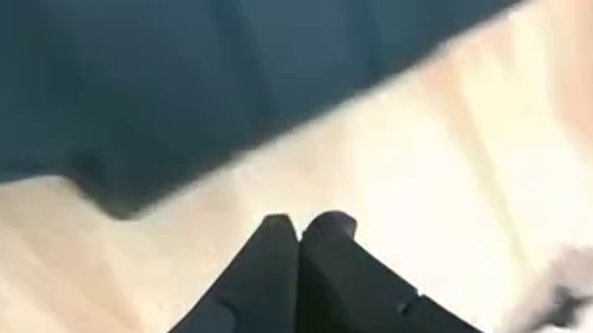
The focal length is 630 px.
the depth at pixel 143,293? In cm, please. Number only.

15.6

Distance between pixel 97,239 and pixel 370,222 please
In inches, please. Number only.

2.8

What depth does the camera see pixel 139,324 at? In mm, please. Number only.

158

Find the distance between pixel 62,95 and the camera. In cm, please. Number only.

10.3

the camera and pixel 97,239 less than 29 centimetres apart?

yes

